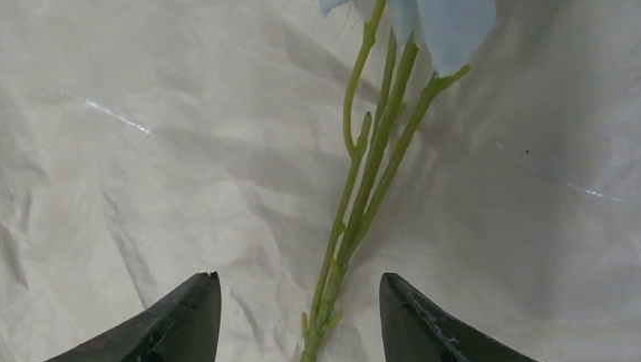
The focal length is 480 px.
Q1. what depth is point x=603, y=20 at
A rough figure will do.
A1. Approximately 14cm.

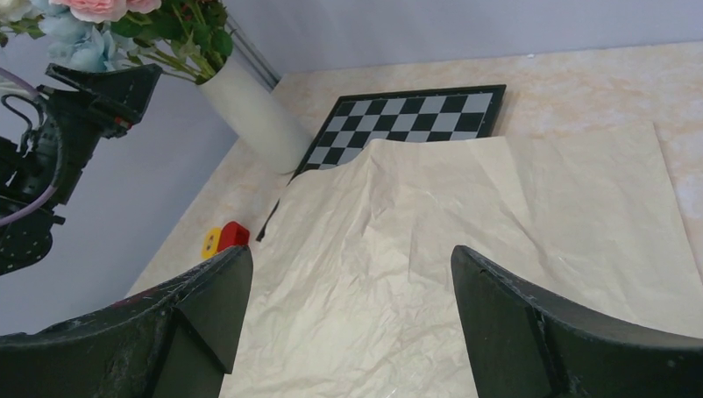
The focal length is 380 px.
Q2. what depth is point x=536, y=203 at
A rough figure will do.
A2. Approximately 42cm.

